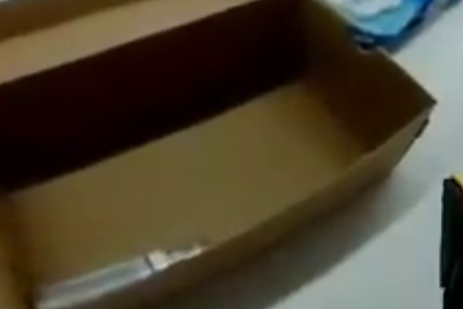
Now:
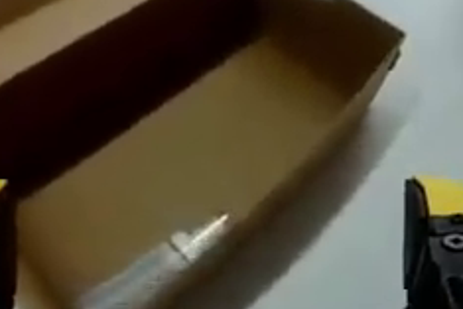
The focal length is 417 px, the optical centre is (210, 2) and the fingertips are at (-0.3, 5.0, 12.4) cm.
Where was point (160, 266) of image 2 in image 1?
[130, 276]
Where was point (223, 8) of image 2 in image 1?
[267, 44]
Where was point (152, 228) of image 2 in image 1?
[140, 239]
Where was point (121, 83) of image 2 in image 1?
[149, 97]
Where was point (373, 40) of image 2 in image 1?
[404, 102]
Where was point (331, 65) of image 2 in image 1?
[359, 121]
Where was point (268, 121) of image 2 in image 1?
[285, 162]
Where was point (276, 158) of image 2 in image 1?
[282, 200]
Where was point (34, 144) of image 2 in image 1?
[53, 138]
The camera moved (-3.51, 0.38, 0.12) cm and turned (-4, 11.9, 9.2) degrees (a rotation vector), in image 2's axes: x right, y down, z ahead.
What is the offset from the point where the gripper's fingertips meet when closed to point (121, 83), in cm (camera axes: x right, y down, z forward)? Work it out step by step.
Match in image 1: (149, 97)
Lens distortion: small
With the camera's turn undone = (149, 97) rotated by (4, -11.9, -9.2) degrees = (73, 87)
Disparity in x = 73 - 121 = -48 px
Pixels from centre = 73 - 210 = -137 px
Depth = (focal length * move right - pixels from centre * move ahead) / disparity = (417 * (-3.51) - (-137) * 0.12) / (-48) = (-1463.67 - (-16.44)) / (-48) = -1447.23 / (-48) = 30.2 cm
Right of the camera ~ -6.6 cm
Down from the camera ~ 6.0 cm
From the fingertips = (right, down, depth) - fingertips = (-6.6, 6.0, 30.2) - (-0.3, 5.0, 12.4) = (-6.3, 1.0, 17.8) cm
If I closed now, would that point be between the fingertips? no
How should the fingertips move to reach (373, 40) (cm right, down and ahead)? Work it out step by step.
Match in image 1: (404, 102)
Lens distortion: too large to triangulate
Depth ~ 29.7 cm
Right of the camera ~ 12.3 cm
Down from the camera ~ 2.9 cm
From the fingertips = (right, down, depth) - fingertips = (12.3, 2.9, 29.7) - (-0.3, 5.0, 12.4) = (12.6, -2.1, 17.3) cm
If I closed now, would that point be between the fingertips? no
